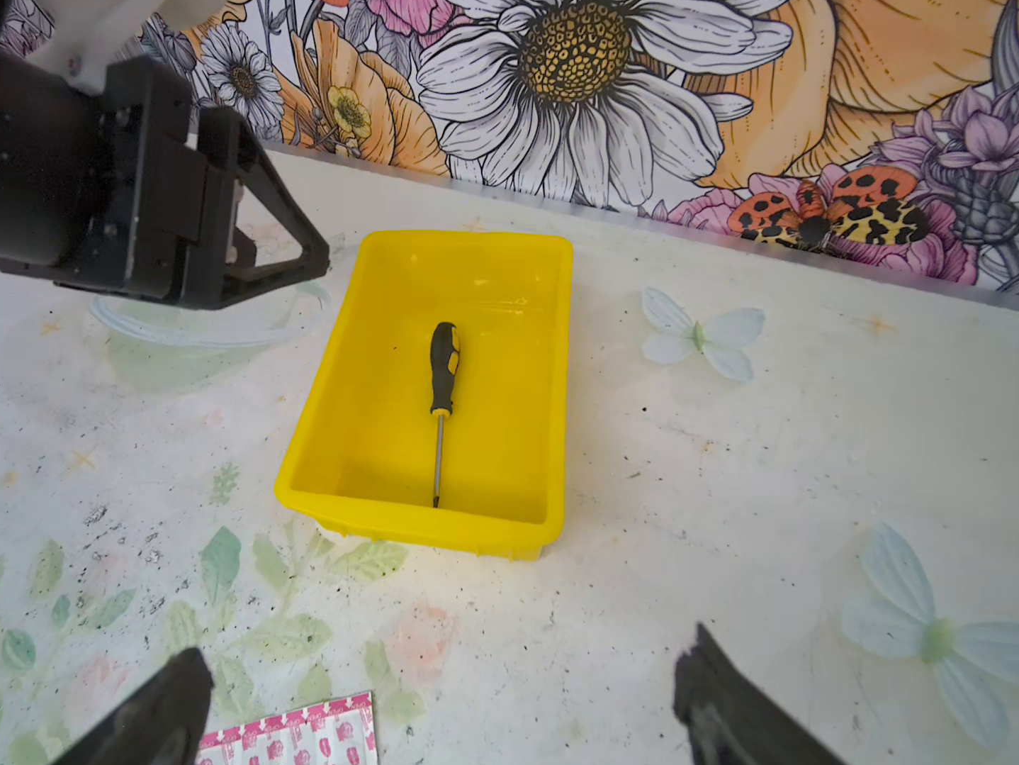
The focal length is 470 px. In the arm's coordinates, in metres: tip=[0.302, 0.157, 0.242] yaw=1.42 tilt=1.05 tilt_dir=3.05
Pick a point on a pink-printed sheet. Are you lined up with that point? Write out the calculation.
Pink-printed sheet: pixel (303, 756)
Going straight down, the gripper lands at: (484, 713)
Offset right in the image ≈ -0.110 m
Offset up in the image ≈ -0.020 m
Image right, in the arm's axes = (cos(yaw), sin(yaw)) = (cos(1.42), sin(1.42)) = (0.150, 0.989)
Image up, in the arm's axes = (-sin(yaw), cos(yaw)) = (-0.989, 0.150)
Move = offset right × image right + offset up × image up = -0.110 × (0.150, 0.989) + (-0.020) × (-0.989, 0.150) = (0.003, -0.112) m
Target = tip + move = (0.302, 0.157) + (0.003, -0.112) = (0.305, 0.045) m
Distance to move = √(0.003² + (-0.112)²) = 0.112 m
Lined up (within 0.02 m)? 0.112 ≥ 0.02, so no
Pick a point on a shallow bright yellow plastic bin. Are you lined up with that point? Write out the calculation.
Shallow bright yellow plastic bin: pixel (492, 283)
Going straight down, the gripper lands at: (484, 713)
Offset right in the image ≈ 0.026 m
Offset up in the image ≈ 0.305 m
Image right, in the arm's axes = (cos(yaw), sin(yaw)) = (cos(1.42), sin(1.42)) = (0.150, 0.989)
Image up, in the arm's axes = (-sin(yaw), cos(yaw)) = (-0.989, 0.150)
Move = offset right × image right + offset up × image up = 0.026 × (0.150, 0.989) + 0.305 × (-0.989, 0.150) = (-0.298, 0.071) m
Target = tip + move = (0.302, 0.157) + (-0.298, 0.071) = (0.004, 0.228) m
Distance to move = √((-0.298)² + 0.071²) = 0.306 m
Lined up (within 0.02 m)? 0.306 ≥ 0.02, so no
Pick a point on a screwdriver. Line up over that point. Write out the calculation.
Screwdriver: pixel (445, 336)
Going straight down, the gripper lands at: (484, 713)
Offset right in the image ≈ -0.018 m
Offset up in the image ≈ 0.255 m
Image right, in the arm's axes = (cos(yaw), sin(yaw)) = (cos(1.42), sin(1.42)) = (0.150, 0.989)
Image up, in the arm's axes = (-sin(yaw), cos(yaw)) = (-0.989, 0.150)
Move = offset right × image right + offset up × image up = -0.018 × (0.150, 0.989) + 0.255 × (-0.989, 0.150) = (-0.255, 0.020) m
Target = tip + move = (0.302, 0.157) + (-0.255, 0.020) = (0.047, 0.177) m
Distance to move = √((-0.255)² + 0.020²) = 0.256 m
Lined up already (within 0.02 m)? 0.256 ≥ 0.02, so no
